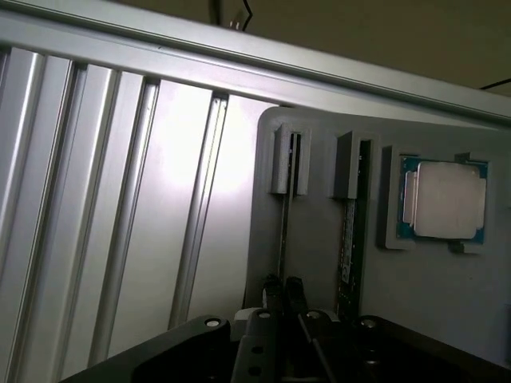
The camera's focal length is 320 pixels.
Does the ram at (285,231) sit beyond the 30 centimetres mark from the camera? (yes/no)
no
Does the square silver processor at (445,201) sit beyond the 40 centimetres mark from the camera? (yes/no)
no
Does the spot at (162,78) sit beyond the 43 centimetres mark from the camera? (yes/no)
no
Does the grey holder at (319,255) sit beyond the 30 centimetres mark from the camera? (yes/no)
no
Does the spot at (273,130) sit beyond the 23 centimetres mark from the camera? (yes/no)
no
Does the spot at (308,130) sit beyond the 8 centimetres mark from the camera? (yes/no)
yes
